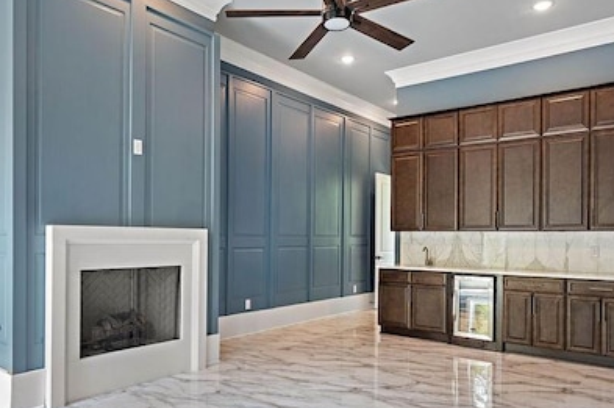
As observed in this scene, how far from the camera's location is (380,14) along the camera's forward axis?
16.4ft

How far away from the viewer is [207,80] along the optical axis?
184 inches

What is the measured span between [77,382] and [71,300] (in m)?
0.59

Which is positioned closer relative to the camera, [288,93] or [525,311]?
[525,311]

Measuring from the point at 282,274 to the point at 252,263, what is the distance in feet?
1.95

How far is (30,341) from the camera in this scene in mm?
3264

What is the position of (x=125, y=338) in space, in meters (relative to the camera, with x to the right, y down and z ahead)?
(-1.45, 1.07, 3.93)

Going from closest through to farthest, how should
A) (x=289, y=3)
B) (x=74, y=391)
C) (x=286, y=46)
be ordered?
(x=74, y=391) → (x=289, y=3) → (x=286, y=46)

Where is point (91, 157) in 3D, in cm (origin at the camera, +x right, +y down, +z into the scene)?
(-159, -34, 369)

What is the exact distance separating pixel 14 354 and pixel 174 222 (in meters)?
1.59

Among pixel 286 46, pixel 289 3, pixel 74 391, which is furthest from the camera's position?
pixel 286 46

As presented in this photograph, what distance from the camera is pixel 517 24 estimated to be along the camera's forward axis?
5.30 metres

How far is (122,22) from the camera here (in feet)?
13.0

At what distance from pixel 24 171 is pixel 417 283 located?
4260 millimetres

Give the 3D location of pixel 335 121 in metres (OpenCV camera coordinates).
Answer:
(0.39, -1.20, 7.68)

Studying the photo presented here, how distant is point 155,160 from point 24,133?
41.9 inches

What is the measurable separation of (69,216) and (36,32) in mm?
1260

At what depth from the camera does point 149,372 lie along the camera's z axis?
3.96 metres

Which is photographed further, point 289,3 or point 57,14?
point 289,3

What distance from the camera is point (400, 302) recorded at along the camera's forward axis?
6049 millimetres

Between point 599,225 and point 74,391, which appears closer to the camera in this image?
point 74,391

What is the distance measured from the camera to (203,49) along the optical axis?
15.3 ft

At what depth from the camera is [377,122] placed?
8.73 meters
